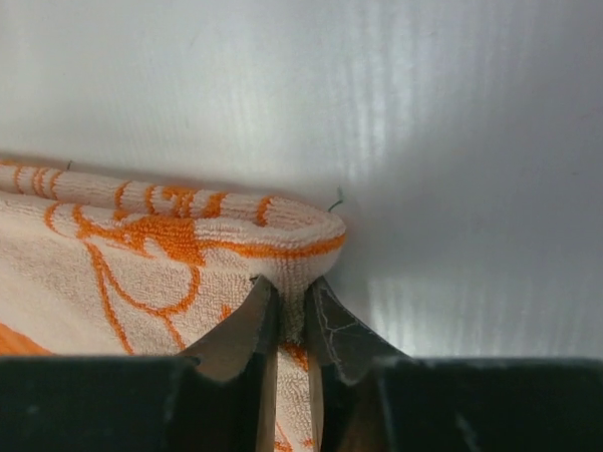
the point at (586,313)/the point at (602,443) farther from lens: The point at (586,313)
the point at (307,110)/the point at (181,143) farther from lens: The point at (181,143)
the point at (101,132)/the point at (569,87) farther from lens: The point at (101,132)
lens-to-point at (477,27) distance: 88 mm
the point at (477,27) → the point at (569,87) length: 22 mm
